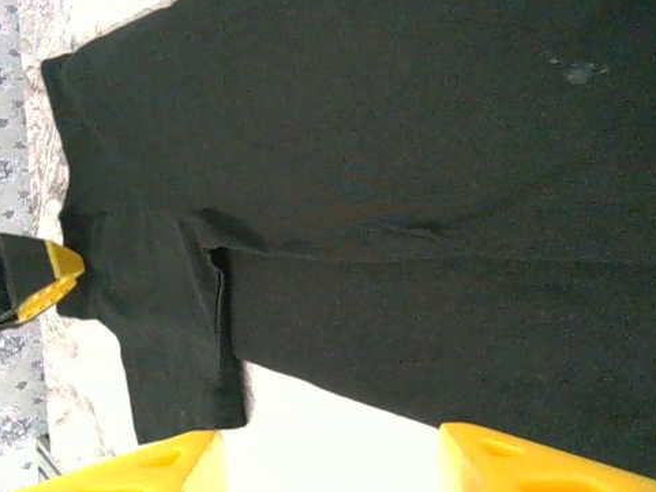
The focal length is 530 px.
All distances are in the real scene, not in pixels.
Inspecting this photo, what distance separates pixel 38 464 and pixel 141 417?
0.376 meters

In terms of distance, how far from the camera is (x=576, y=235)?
0.178 meters

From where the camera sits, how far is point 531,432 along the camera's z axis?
196mm

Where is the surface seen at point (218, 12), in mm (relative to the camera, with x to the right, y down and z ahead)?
(-65, -139, 317)

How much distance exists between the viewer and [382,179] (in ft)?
0.777

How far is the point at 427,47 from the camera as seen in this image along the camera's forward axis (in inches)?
8.42

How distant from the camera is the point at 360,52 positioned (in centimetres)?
24.0

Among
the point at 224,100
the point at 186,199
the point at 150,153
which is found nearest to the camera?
the point at 224,100

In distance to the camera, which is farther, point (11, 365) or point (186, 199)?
point (11, 365)

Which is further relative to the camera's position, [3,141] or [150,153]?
[3,141]

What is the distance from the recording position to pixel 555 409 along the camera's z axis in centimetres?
18.8

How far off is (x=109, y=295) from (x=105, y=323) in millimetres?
33

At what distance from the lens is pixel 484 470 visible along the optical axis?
0.072m

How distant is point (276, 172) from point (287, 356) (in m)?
0.102

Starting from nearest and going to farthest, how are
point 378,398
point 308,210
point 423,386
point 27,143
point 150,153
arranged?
point 423,386
point 378,398
point 308,210
point 150,153
point 27,143

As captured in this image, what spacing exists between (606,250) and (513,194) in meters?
0.037

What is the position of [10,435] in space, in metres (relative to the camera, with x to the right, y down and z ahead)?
(-0.421, 0.251, 0.695)

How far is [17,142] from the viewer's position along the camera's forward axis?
67.3cm

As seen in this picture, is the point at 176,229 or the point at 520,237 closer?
the point at 520,237

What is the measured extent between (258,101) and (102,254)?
0.838 ft

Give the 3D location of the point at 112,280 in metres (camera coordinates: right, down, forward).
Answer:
(-0.190, 0.030, 0.466)

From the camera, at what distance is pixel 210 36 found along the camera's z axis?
0.325 metres

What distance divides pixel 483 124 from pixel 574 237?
5.3 centimetres
